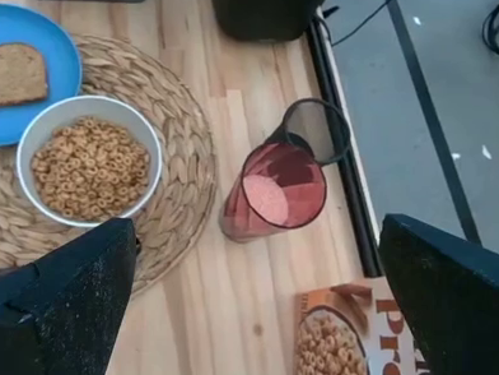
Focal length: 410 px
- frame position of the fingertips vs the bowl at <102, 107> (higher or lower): lower
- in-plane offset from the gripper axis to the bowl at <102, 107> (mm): 155 left, then 64 down
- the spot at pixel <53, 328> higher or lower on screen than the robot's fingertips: lower
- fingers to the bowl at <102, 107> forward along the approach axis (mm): 381
